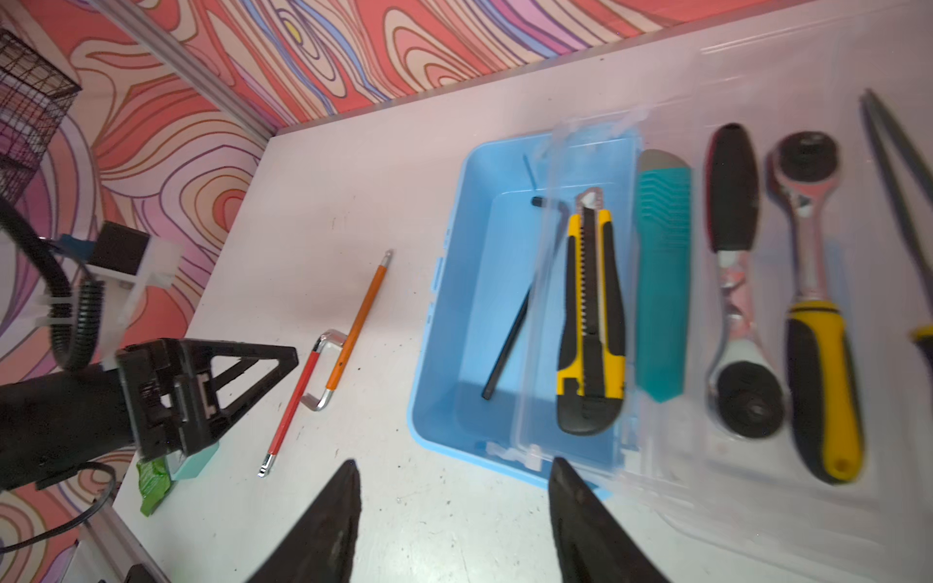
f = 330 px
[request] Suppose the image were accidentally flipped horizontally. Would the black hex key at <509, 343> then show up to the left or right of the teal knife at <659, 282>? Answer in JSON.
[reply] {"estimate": "right"}
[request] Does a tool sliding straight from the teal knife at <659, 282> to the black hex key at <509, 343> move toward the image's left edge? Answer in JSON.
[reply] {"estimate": "yes"}
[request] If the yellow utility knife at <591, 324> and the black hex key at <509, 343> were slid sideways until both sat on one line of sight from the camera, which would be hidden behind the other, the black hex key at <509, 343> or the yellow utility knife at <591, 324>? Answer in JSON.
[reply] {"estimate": "the black hex key"}
